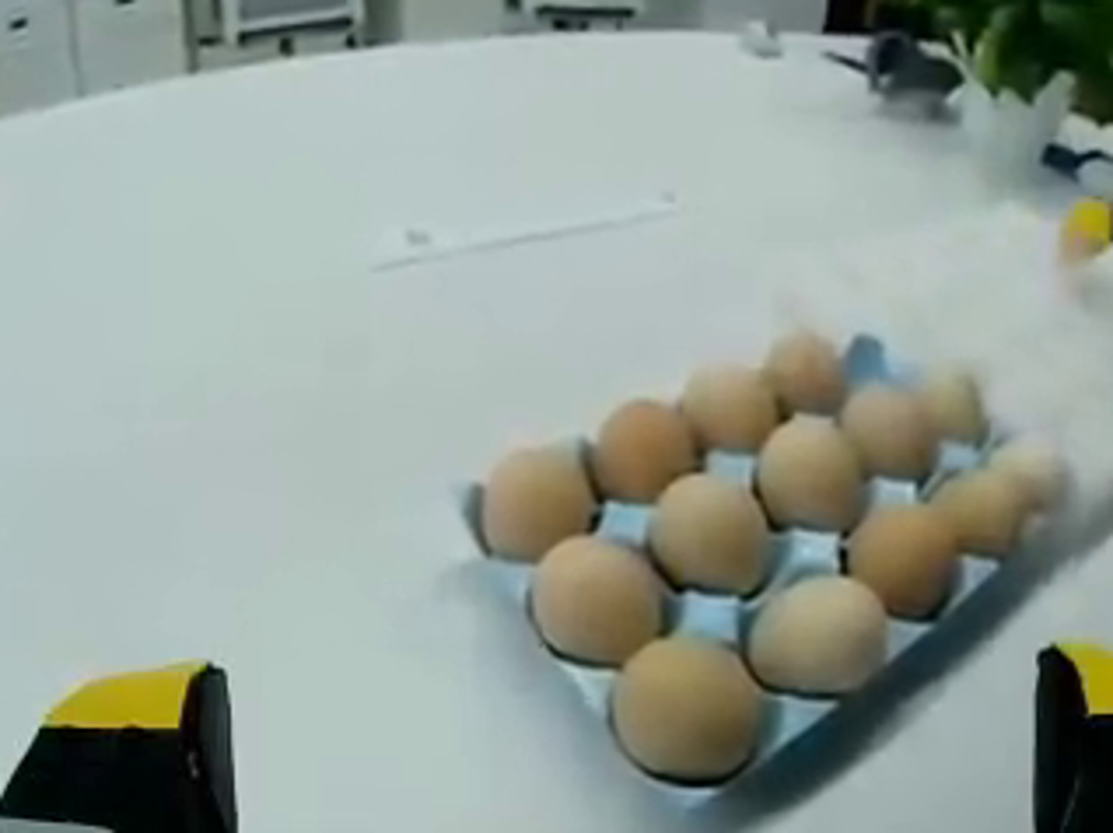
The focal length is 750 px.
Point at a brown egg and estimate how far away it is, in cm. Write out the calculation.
Pixel: (593, 603)
Edge pixels: (533, 602), (663, 602)
Apparent size = 663 - 533 = 130 px
True size: about 4.0 cm
Depth = focal length * true size / apparent size = 750 * 4.0 / 130 = 23.1 cm
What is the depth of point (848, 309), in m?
0.464
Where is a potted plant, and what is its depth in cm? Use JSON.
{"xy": [1055, 19], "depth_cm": 64.0}
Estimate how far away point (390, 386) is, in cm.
36.1
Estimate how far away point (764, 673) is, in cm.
20.8
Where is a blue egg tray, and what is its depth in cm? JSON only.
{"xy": [803, 554], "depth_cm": 24.6}
